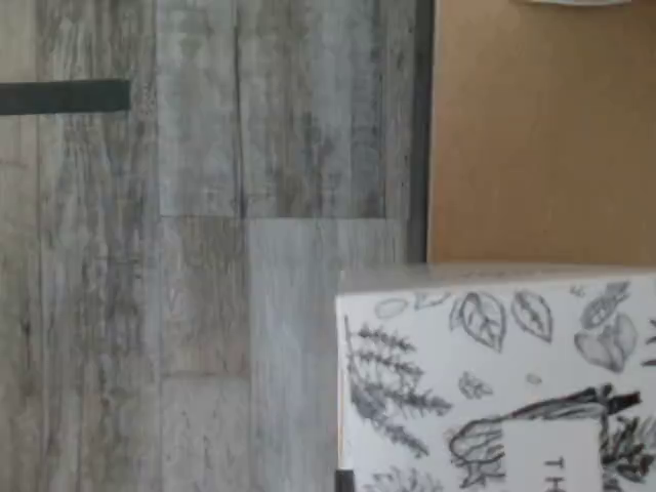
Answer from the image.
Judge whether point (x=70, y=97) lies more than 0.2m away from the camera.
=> yes
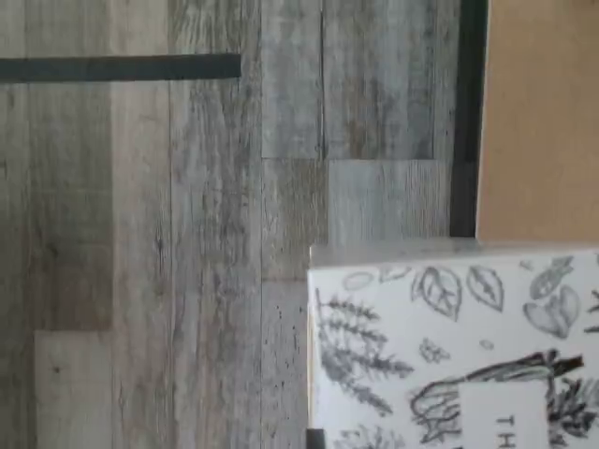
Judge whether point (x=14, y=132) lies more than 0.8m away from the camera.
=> no
